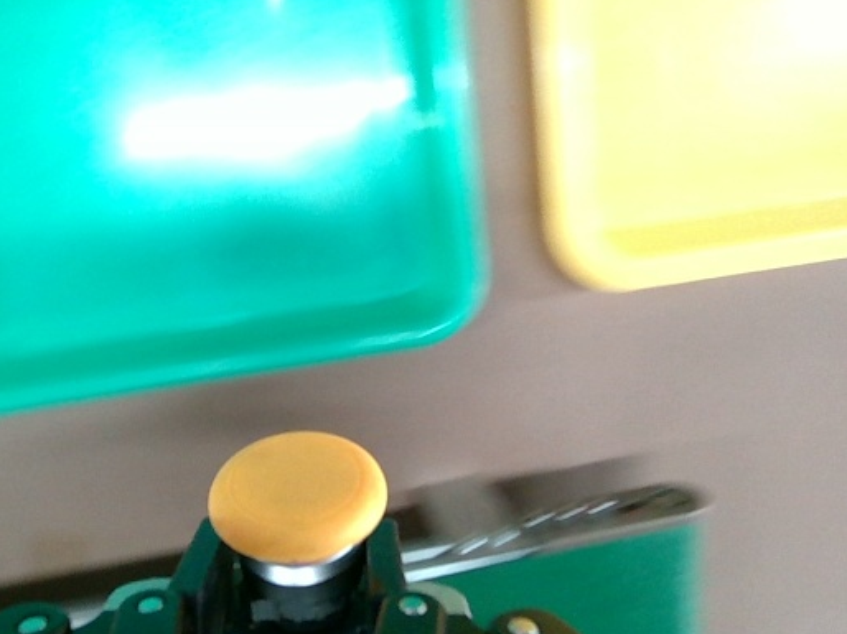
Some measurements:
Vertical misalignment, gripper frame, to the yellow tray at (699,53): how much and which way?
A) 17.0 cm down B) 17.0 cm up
B) 17.0 cm up
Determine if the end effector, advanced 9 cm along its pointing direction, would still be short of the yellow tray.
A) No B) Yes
B) Yes
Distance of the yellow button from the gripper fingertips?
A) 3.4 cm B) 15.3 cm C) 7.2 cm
A) 3.4 cm
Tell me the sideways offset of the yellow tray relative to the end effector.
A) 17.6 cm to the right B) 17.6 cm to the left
A) 17.6 cm to the right
